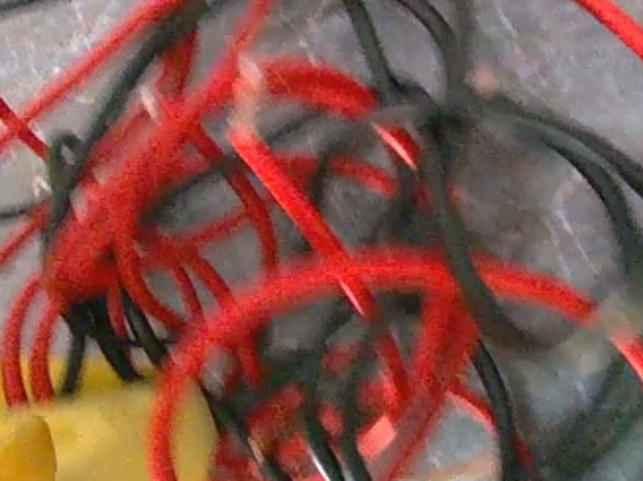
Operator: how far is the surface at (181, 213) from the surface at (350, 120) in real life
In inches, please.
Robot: 2.1in
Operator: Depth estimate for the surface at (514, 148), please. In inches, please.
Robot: 4.9in
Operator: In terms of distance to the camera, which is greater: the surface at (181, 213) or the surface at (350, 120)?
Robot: the surface at (181, 213)
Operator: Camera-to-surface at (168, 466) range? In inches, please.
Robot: 4.7in
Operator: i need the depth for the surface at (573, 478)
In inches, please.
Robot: 4.7in
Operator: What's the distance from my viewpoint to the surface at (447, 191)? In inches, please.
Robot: 4.5in
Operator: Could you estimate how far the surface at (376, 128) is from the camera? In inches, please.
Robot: 5.0in
